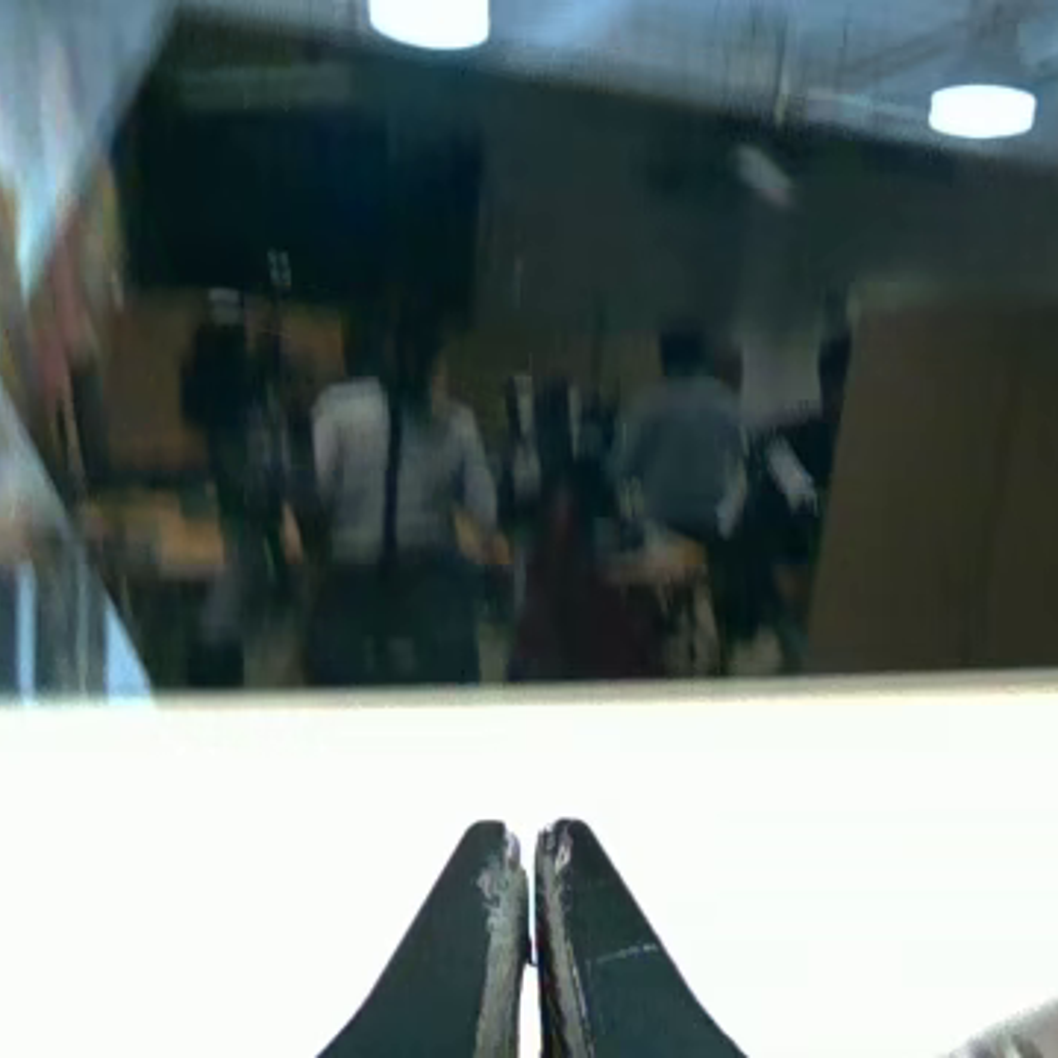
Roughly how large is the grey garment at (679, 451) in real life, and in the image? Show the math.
Physical size ≈ 10.6 cm
Edge pixels: (656, 518), (707, 377)
Apparent size = sqrt((707 - 656)^2 + (518 - 377)^2) = 150 px
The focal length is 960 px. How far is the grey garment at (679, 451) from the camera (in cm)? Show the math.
Depth = focal length * physical size / apparent size = 960 * 10.6 / 150 = 67.8 cm
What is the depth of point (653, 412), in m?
0.671
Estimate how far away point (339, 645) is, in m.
0.638
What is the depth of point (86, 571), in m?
0.580
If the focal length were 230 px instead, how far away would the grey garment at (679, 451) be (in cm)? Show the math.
Depth = focal length * physical size / apparent size = 230 * 10.6 / 150 = 16.3 cm
